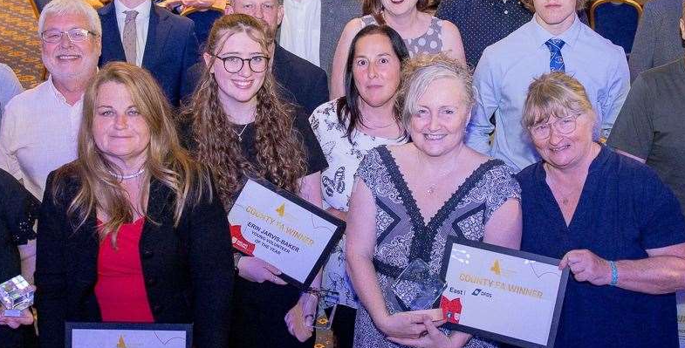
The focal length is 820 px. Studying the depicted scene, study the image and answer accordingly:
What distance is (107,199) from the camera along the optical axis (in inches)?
89.4

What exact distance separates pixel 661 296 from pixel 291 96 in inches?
57.9

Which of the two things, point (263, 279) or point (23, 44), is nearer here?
point (263, 279)

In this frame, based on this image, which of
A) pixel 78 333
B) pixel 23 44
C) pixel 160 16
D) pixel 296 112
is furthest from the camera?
pixel 23 44

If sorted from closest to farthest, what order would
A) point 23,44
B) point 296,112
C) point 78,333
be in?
point 78,333 → point 296,112 → point 23,44

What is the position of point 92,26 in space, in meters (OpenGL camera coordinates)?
(-0.93, 0.55, -3.01)

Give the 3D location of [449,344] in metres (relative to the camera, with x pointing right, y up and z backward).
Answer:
(0.30, -0.48, -2.34)

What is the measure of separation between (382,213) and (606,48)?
1220 mm

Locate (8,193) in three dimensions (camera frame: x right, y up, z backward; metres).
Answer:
(-0.98, -0.06, -2.38)

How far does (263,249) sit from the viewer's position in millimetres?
2528

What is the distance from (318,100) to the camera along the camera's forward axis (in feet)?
10.4

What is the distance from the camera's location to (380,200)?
94.6 inches

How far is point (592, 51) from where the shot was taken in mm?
3045

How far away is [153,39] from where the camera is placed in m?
3.75

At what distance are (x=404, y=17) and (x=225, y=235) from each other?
1.48 metres

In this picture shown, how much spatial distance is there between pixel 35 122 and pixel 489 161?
1.57 metres

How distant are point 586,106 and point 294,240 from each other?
3.02 feet

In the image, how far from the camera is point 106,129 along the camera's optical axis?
2.28 m

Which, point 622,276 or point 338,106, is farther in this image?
point 338,106

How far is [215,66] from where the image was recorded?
8.69 feet

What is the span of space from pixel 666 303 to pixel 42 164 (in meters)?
2.06

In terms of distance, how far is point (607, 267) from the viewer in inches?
87.7
